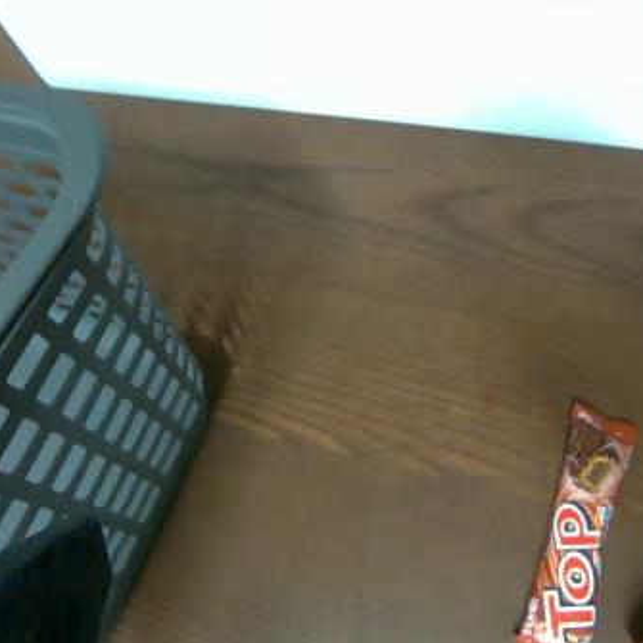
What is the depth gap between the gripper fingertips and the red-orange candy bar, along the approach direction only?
22.0 centimeters
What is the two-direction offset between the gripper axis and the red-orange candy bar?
10.9 centimeters right and 27.5 centimeters down
